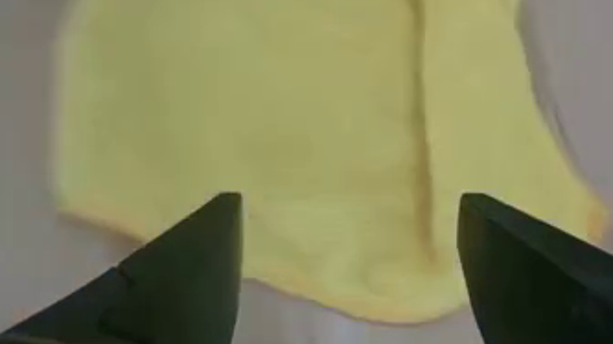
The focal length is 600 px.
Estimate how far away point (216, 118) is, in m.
0.262
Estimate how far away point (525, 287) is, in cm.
8.0
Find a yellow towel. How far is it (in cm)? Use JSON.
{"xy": [295, 72], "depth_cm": 28.0}
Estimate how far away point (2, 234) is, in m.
0.225
